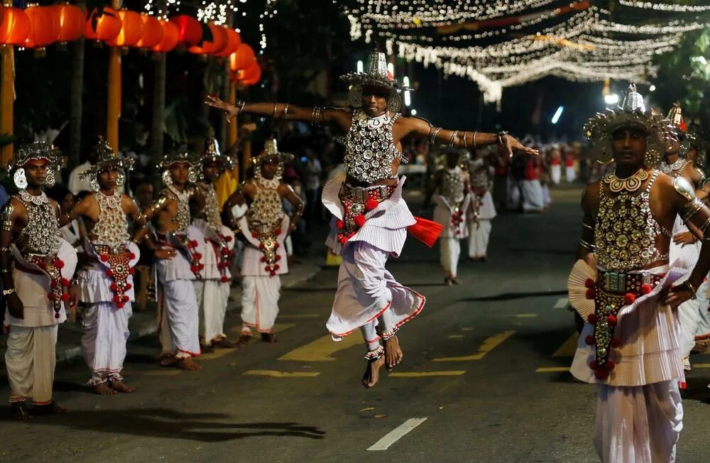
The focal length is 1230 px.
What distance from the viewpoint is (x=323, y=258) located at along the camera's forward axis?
24.7m

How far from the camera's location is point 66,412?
412 inches

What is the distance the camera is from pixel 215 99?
378 inches

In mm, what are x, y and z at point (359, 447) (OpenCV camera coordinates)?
(33, 1542, 8789)

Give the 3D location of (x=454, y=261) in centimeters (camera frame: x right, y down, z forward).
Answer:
(163, 50, 2028)

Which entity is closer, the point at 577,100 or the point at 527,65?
the point at 527,65

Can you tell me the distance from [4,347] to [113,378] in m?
2.86

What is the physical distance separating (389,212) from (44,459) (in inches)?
124

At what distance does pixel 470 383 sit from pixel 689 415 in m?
2.25

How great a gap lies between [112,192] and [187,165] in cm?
167

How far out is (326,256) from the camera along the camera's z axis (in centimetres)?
2450

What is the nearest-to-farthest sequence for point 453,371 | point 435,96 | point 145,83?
point 453,371
point 145,83
point 435,96

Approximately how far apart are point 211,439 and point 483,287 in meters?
10.9

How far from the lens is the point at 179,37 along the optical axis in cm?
1698

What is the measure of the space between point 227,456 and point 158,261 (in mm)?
4589

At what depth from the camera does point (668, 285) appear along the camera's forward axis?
7.07 m

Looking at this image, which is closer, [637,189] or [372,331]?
[637,189]

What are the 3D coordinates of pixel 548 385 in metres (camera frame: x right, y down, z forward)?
(1.73, 1.37, 11.02)

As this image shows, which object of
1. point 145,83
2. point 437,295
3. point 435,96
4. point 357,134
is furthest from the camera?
point 435,96

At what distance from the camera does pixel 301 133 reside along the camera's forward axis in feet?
119

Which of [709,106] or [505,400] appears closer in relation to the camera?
[505,400]

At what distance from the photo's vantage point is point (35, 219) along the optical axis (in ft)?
33.0

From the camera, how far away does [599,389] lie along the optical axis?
7277 mm
